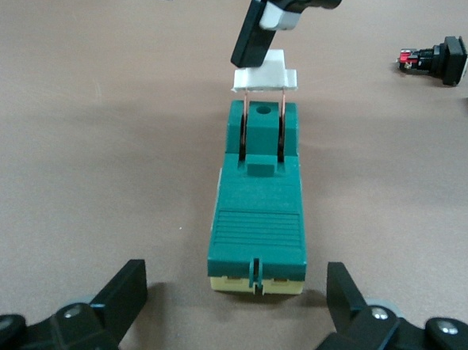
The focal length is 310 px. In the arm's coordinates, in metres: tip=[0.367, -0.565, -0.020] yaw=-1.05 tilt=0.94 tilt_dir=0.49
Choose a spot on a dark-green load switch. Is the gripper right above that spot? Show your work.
Dark-green load switch: pixel (258, 208)
Where the gripper would land: (237, 279)
Offset right in the picture ≈ 0.011 m
Offset up in the picture ≈ 0.013 m
Picture right, in the arm's axes = (cos(yaw), sin(yaw)) = (cos(-1.05), sin(-1.05)) = (0.498, -0.867)
Picture up, in the arm's axes = (-sin(yaw), cos(yaw)) = (0.867, 0.498)
Move = offset right · picture right + offset up · picture up = 0.011 · (0.498, -0.867) + 0.013 · (0.867, 0.498) = (0.017, -0.003) m
Goal = tip + move = (0.367, -0.565) + (0.017, -0.003) = (0.384, -0.568) m
Length of the move = √(0.017² + (-0.003)²) = 0.017 m
Lined up (within 0.02 m)? 0.017 < 0.02, so yes
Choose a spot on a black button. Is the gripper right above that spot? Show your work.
Black button: pixel (435, 55)
Where the gripper would land: (237, 279)
Offset right in the picture ≈ 0.200 m
Offset up in the picture ≈ 0.231 m
Picture right, in the arm's axes = (cos(yaw), sin(yaw)) = (cos(-1.05), sin(-1.05)) = (0.498, -0.867)
Picture up, in the arm's axes = (-sin(yaw), cos(yaw)) = (0.867, 0.498)
Move = offset right · picture right + offset up · picture up = 0.200 · (0.498, -0.867) + 0.231 · (0.867, 0.498) = (0.300, -0.058) m
Goal = tip + move = (0.367, -0.565) + (0.300, -0.058) = (0.667, -0.623) m
Length of the move = √(0.300² + (-0.058)²) = 0.306 m
Lined up (within 0.02 m)? 0.306 ≥ 0.02, so no
